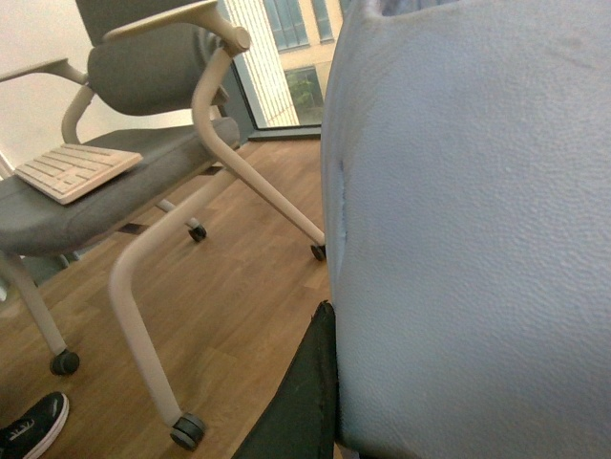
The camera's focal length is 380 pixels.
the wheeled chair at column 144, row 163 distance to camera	25.8 in
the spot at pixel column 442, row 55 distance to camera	2.5 in
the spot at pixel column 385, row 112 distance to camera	2.7 in
